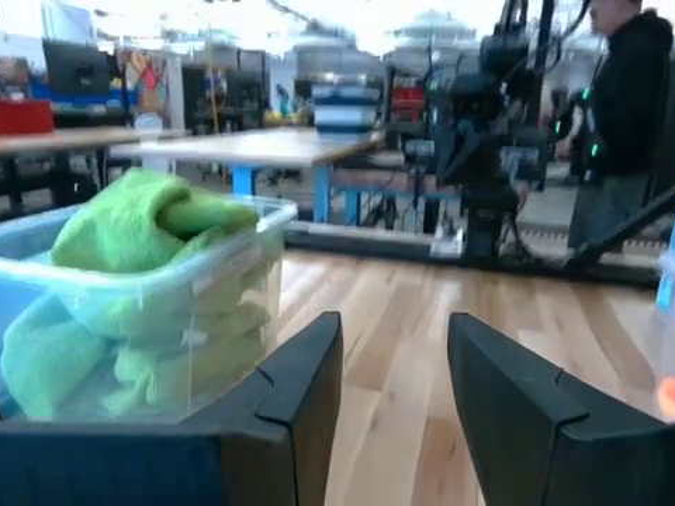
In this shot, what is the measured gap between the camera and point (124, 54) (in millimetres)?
4332

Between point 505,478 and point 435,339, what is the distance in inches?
17.77

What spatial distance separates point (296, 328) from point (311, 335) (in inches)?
17.80

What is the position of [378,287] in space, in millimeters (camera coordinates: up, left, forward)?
(-50, -61, 660)

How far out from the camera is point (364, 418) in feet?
1.247

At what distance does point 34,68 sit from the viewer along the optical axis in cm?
409.3

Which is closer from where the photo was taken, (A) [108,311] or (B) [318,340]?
(B) [318,340]

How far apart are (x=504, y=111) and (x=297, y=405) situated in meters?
0.548

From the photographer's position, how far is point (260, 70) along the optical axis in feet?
15.031

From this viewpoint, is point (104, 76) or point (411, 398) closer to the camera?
point (411, 398)

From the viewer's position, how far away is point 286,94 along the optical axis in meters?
4.581

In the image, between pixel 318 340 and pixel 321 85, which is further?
pixel 321 85

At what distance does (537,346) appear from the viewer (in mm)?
500

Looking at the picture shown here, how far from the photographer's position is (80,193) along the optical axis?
3352 mm

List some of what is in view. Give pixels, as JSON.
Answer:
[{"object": "person", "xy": [630, 104]}]

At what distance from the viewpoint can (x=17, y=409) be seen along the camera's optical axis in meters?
0.347

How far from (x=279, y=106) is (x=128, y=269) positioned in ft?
14.970

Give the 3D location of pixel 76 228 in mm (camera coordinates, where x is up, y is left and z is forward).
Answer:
(18, 196, 350)
